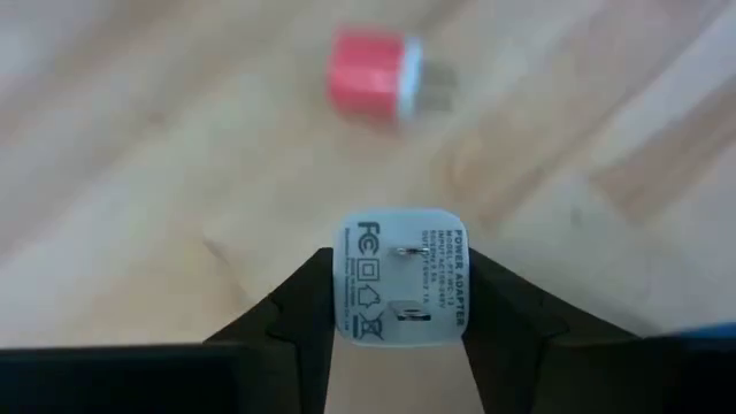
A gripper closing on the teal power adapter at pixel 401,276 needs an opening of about 3.2 centimeters.
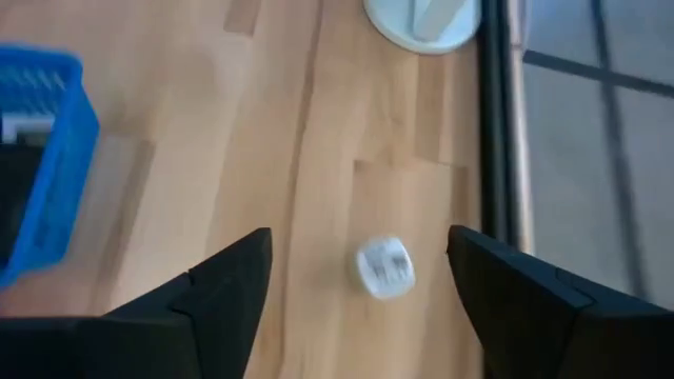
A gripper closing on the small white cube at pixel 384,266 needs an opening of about 3.2 centimeters.
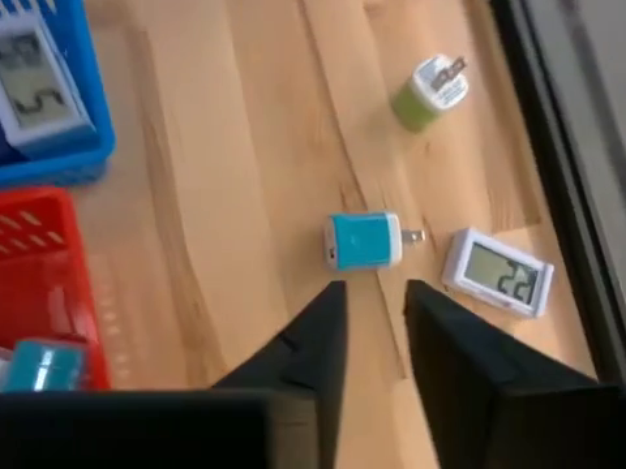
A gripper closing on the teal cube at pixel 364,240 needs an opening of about 2.8 centimeters.
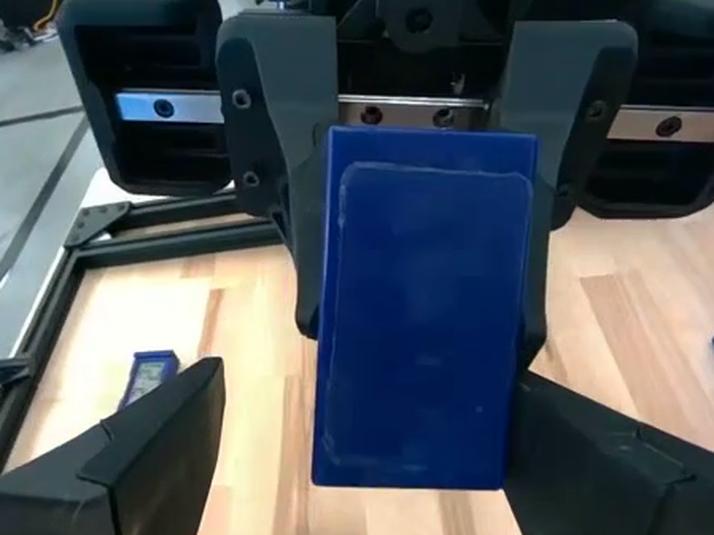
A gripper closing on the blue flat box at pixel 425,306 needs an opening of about 3.2 centimeters.
